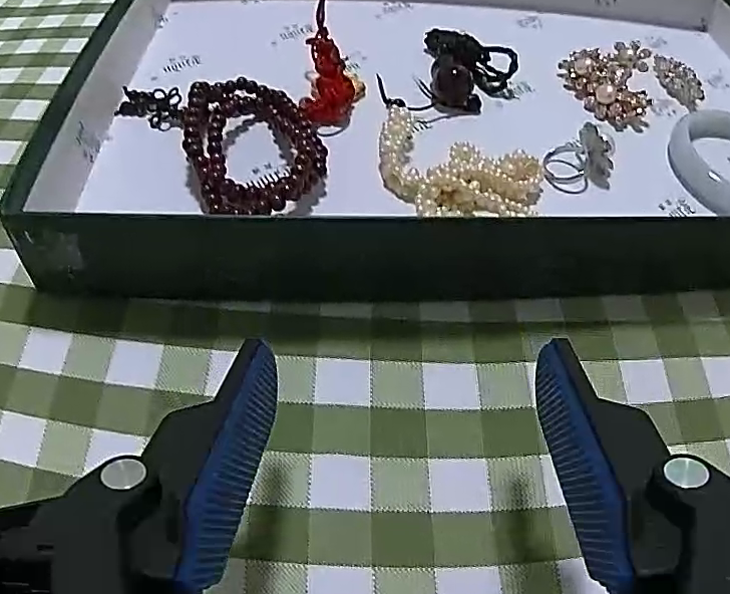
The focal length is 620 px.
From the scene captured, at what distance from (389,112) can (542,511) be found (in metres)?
0.160

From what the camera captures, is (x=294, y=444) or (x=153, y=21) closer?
(x=294, y=444)

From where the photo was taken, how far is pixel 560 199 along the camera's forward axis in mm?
208

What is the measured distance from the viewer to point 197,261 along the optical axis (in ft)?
0.522

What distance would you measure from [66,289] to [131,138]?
0.074 metres

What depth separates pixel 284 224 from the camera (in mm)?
148

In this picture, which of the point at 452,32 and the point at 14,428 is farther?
the point at 452,32

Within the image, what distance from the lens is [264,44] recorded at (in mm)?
264

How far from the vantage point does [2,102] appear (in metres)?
0.232

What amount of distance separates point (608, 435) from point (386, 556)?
0.217ft

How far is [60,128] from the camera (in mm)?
179

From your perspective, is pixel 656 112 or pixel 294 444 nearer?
pixel 294 444

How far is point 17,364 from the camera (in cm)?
15.6

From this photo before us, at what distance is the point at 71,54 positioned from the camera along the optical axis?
0.853 feet

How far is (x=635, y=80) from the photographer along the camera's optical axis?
0.869 feet

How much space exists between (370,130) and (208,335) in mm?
104

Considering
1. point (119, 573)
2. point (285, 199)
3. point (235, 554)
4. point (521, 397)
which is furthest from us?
point (285, 199)

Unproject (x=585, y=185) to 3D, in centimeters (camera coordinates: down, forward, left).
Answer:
(-4.0, 21.5, -8.1)

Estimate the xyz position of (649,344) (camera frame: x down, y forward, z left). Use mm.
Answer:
(16, 172, -84)

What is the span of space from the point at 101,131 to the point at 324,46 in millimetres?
94

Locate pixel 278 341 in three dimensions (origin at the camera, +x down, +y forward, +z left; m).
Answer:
(0.012, 0.168, 0.024)

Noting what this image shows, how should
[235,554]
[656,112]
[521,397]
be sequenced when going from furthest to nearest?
1. [656,112]
2. [521,397]
3. [235,554]

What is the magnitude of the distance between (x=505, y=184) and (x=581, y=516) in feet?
0.429
